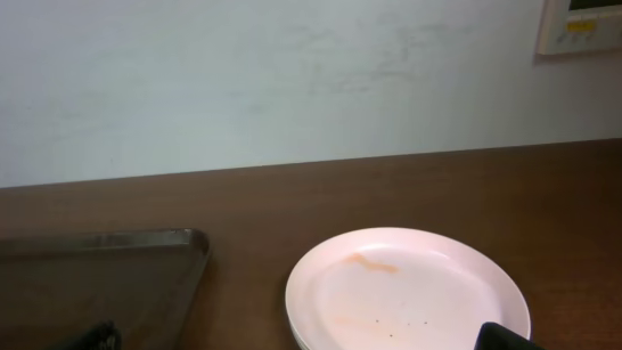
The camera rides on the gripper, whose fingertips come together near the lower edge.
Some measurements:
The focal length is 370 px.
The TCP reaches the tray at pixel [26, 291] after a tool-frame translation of 11.5 inches to the left, 7.0 inches down and 9.7 inches forward.
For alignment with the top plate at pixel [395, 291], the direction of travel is right.
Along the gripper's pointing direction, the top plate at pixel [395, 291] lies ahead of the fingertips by 7.6 inches.
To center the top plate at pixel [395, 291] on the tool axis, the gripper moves 3.4 inches to the right and 5.3 inches down.
